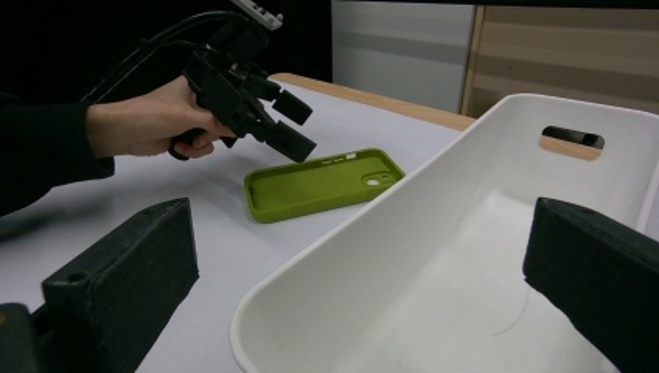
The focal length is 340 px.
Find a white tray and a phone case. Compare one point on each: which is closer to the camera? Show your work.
White tray: pixel (403, 297), depth ≈ 21.8 cm
Phone case: pixel (296, 190), depth ≈ 33.2 cm
Compare the depths: 21.8 < 33.2
Closer to the camera: white tray
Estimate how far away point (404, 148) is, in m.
0.397
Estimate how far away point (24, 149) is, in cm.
26.5
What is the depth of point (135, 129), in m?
0.292
